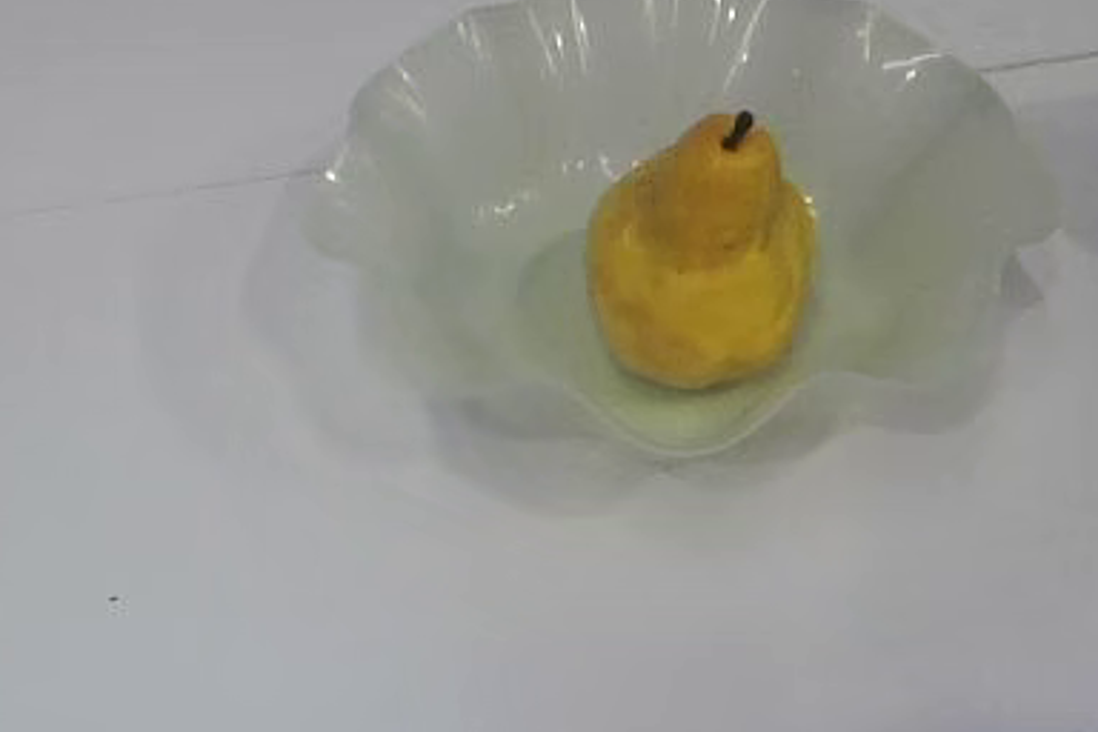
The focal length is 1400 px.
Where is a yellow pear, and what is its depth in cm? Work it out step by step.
Pixel: (704, 253)
Edge pixels: (701, 121), (701, 390)
Apparent size = 390 - 121 = 269 px
Physical size ~ 8.0 cm
Depth = focal length * physical size / apparent size = 1400 * 8.0 / 269 = 41.6 cm
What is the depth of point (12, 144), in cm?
55.0
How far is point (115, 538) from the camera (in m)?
0.426
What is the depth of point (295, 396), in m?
0.457
